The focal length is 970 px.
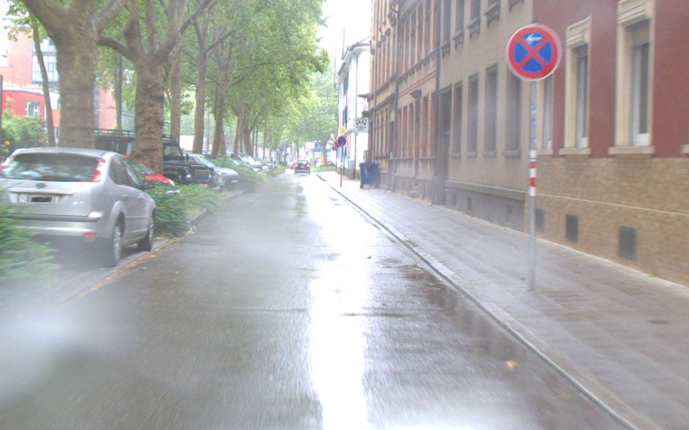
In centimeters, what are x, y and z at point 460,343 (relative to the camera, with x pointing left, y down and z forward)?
(-95, 99, 802)

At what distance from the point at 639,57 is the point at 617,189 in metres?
1.78

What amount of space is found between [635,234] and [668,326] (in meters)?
4.63

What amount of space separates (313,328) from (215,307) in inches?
50.0

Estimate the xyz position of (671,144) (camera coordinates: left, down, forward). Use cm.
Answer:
(-397, -82, 1188)

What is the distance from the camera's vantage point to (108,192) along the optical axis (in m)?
12.3

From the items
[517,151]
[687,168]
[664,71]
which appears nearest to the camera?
[687,168]

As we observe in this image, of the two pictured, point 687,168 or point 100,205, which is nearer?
point 687,168

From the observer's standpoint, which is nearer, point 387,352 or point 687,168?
point 387,352

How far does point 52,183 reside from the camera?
39.7 ft

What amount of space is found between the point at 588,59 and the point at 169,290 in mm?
8718

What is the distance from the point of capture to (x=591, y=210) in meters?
14.9

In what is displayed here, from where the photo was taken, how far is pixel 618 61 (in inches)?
543

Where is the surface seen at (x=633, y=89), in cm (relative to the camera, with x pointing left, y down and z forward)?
(-399, -166, 1346)

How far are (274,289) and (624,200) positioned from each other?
5.42 meters

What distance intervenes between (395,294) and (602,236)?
4757 millimetres

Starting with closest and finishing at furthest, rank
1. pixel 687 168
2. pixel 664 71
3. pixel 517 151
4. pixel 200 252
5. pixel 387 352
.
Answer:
pixel 387 352 < pixel 687 168 < pixel 664 71 < pixel 200 252 < pixel 517 151

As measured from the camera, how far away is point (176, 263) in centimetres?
1322

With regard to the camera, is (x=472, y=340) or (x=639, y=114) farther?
(x=639, y=114)

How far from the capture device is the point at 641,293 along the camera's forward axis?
1031 centimetres

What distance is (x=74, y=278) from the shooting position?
10.8m

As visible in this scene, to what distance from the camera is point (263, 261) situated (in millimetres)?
13638

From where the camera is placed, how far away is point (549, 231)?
685 inches
